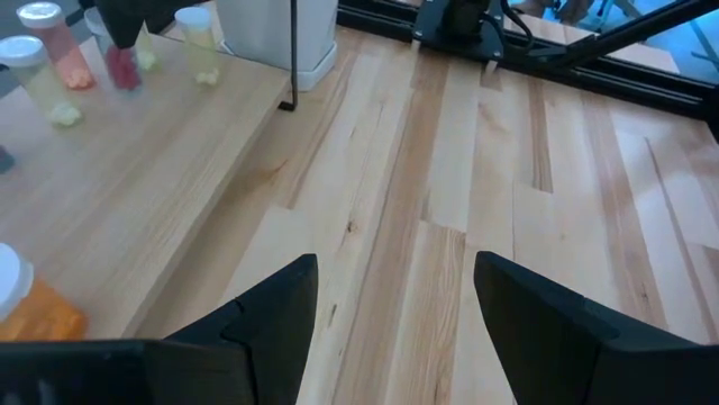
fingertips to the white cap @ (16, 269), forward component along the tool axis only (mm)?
Estimated 36 millimeters.

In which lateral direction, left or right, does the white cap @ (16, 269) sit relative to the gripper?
Left!

